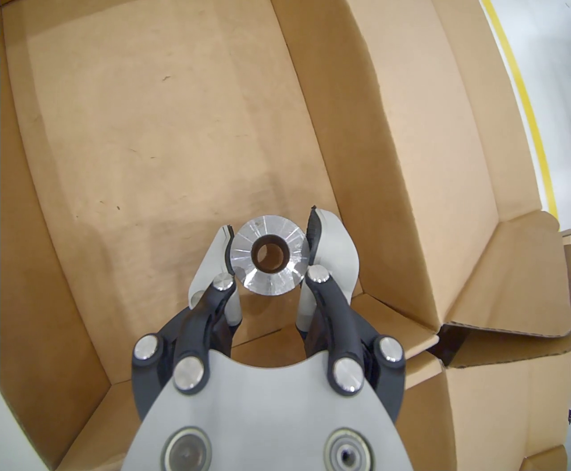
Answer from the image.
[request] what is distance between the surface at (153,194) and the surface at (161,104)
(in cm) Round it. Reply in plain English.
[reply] From the surface at (153,194) to the surface at (161,104) it is 6 cm.
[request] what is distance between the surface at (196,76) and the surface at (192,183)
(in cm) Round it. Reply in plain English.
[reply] From the surface at (196,76) to the surface at (192,183) it is 8 cm.
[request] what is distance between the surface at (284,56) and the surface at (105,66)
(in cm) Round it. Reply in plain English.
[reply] From the surface at (284,56) to the surface at (105,66) it is 13 cm.
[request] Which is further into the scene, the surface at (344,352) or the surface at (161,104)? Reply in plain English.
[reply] Of the surface at (344,352) and the surface at (161,104), the more remote from the camera is the surface at (161,104).
